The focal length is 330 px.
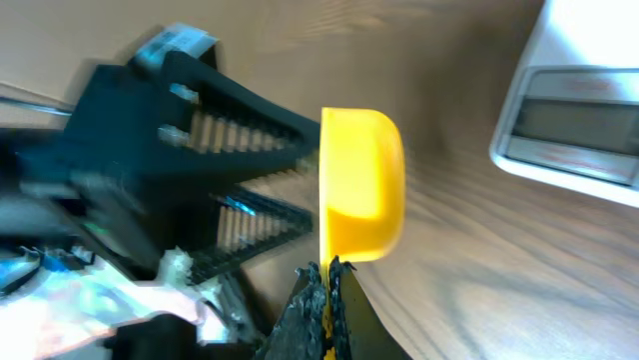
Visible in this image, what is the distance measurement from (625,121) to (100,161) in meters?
0.222

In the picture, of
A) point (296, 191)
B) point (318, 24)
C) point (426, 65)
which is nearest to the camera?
point (426, 65)

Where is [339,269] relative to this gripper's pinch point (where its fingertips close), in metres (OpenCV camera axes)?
(0.006, -0.011, -0.009)

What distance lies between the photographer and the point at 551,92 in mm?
182

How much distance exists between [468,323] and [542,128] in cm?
12.8

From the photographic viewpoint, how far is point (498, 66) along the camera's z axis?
0.237 meters

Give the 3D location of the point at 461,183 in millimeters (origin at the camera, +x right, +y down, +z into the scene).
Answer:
(107, 4, 238)

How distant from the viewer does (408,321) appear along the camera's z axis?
0.244 meters

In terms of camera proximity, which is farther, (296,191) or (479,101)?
(296,191)

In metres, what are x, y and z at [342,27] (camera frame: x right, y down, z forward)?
(0.037, -0.210, 0.451)

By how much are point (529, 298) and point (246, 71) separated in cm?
76.8

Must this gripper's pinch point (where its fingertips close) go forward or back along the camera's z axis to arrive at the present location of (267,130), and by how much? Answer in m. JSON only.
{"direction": "forward", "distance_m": 0.043}

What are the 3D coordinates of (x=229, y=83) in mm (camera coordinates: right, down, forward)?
(-35, -38, 131)

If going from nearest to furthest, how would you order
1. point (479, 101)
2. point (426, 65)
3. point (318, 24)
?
1. point (479, 101)
2. point (426, 65)
3. point (318, 24)

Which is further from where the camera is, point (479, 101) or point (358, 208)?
point (479, 101)

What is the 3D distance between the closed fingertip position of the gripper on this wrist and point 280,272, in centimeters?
34.0

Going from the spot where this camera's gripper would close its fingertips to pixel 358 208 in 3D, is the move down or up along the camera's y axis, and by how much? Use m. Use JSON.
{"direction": "up", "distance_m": 0.025}

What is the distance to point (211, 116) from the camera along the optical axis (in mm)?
137

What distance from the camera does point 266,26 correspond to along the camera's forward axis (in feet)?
2.535

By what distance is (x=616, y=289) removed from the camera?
15.5 cm

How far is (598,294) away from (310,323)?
17.4 cm

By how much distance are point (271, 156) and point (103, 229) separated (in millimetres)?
71

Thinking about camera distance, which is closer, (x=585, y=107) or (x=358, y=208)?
(x=358, y=208)

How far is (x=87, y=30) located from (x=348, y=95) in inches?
23.87

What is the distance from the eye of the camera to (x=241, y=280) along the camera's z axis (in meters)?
0.488

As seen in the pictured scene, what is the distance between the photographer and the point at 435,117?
0.898 ft

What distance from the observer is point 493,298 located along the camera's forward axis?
0.199m
